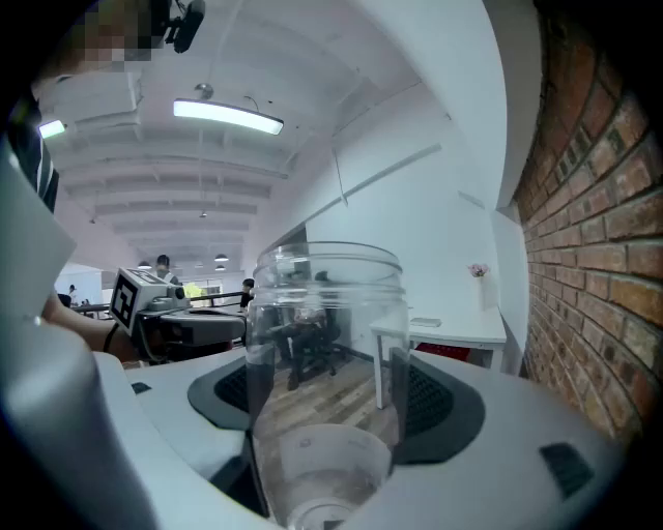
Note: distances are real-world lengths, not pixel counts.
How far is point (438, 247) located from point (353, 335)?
4.611ft

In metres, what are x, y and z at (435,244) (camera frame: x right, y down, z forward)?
(0.866, -0.173, 1.173)

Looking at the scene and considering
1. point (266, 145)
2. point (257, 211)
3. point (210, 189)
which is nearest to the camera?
point (266, 145)

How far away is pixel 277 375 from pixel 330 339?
0.110 feet

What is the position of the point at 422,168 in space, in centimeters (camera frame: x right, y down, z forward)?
(81.4, -88.4, 117.4)

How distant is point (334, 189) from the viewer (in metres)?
1.978

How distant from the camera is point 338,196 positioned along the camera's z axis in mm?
1922

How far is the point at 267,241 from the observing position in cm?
401.0

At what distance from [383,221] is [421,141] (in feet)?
2.804

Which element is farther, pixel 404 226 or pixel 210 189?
pixel 210 189

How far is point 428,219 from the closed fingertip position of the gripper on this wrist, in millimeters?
1446

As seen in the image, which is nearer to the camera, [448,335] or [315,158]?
[448,335]

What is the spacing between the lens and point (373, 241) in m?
1.648

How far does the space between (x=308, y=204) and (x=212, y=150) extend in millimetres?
1909

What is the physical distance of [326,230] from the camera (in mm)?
2234

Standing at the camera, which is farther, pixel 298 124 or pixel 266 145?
pixel 266 145

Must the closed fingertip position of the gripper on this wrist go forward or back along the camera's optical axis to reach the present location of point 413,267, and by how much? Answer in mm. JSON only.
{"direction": "forward", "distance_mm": 1226}

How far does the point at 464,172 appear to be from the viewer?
0.820m

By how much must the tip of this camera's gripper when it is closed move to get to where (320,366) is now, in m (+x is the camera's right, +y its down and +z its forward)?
(0.001, -0.005, -0.041)

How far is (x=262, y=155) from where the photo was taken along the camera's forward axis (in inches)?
93.52

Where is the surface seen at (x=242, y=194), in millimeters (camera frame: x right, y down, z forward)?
(-2190, -1748, 3336)

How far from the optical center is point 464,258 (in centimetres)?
100.3

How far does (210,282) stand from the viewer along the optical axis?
567.2 cm

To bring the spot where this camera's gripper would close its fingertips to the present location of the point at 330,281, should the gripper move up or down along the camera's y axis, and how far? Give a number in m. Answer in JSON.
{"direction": "up", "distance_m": 0.046}

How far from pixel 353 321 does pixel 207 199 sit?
5.026 meters

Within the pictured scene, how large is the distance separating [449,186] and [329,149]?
1.724 meters

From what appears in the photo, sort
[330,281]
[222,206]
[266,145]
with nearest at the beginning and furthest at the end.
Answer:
[330,281], [266,145], [222,206]
